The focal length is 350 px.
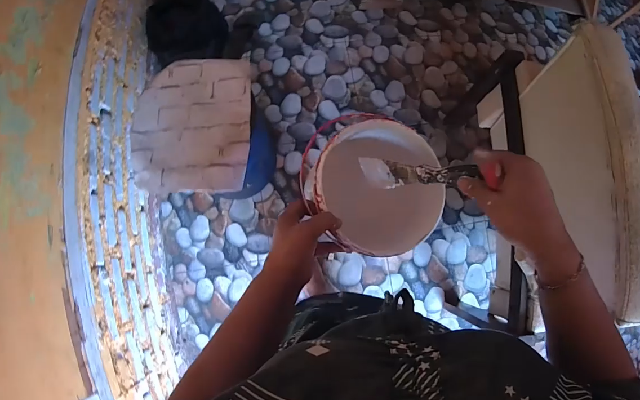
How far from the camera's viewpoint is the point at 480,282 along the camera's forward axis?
1134 mm

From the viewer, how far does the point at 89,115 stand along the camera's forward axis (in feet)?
2.574

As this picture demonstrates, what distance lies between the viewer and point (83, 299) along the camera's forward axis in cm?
62.3

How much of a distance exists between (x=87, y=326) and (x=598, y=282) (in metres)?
0.986

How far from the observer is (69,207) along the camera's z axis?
650 millimetres

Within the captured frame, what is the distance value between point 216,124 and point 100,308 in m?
0.528

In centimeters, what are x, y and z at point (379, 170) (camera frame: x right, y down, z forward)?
(8.1, -4.1, 47.1)

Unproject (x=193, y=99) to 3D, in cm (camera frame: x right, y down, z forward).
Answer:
(-29.4, -23.4, 74.4)

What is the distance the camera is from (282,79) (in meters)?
1.212

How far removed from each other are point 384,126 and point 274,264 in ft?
0.749

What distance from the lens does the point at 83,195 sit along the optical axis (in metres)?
0.718

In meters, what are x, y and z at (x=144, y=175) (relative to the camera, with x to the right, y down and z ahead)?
(-0.395, -0.059, 0.709)

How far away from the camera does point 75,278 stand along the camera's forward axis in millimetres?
616

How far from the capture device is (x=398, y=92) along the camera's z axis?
1211 mm

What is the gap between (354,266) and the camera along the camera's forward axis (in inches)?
45.65

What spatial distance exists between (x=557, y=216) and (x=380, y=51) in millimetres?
1136

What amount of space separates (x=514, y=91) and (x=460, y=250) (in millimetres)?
631

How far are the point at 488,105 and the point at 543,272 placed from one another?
2.535ft
